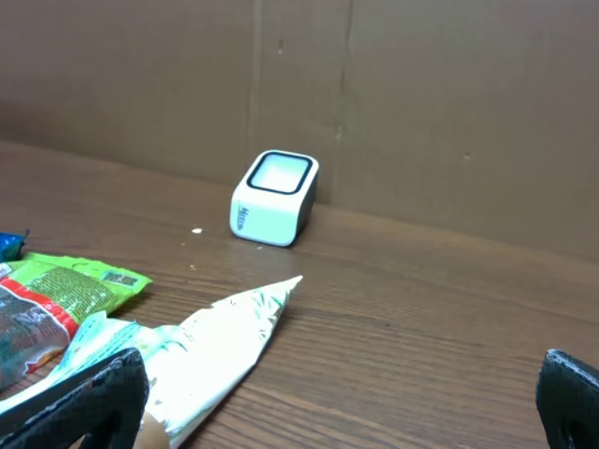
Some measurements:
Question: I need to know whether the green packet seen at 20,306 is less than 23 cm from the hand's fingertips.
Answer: No

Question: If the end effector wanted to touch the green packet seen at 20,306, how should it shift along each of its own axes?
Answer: Left: 25.4 cm, down: 12.1 cm, forward: 18.8 cm

